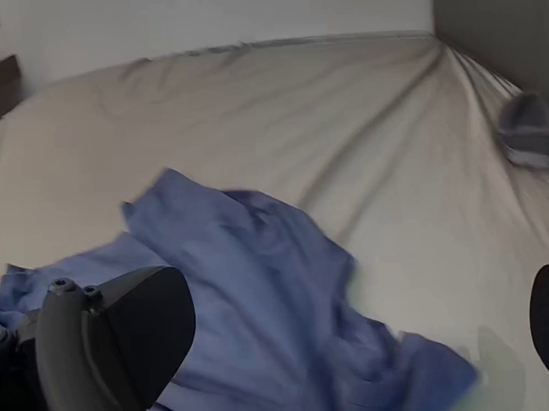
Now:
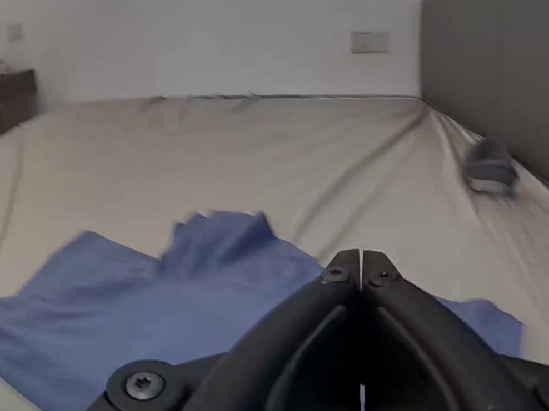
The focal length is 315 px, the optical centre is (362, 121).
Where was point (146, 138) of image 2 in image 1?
[123, 112]
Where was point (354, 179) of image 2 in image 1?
[358, 152]
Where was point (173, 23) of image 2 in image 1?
out of view
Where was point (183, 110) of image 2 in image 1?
[166, 71]
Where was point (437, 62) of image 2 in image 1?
out of view
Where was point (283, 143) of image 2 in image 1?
[273, 104]
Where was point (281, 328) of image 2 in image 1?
on the gripper
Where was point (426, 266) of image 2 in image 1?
[457, 292]
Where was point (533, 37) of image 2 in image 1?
out of view
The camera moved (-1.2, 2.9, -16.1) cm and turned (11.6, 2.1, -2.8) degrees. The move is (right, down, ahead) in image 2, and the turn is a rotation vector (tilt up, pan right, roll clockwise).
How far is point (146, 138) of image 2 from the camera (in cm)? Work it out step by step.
Same point in image 1: (123, 112)
Lens distortion: too large to triangulate
Estimated depth ≈ 84.3 cm
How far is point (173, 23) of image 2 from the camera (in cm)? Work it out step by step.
Same point in image 1: out of view, so can't triangulate
Estimated depth ≈ 128.1 cm
